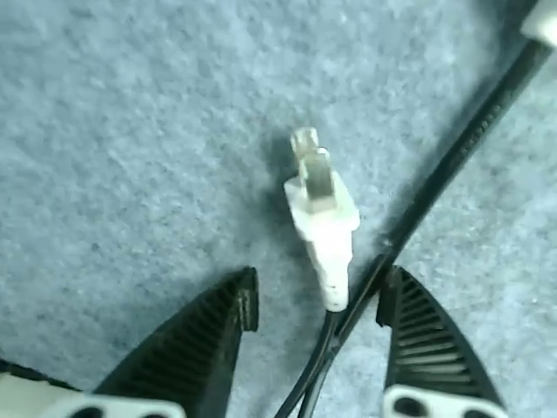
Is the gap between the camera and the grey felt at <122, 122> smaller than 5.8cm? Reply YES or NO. NO
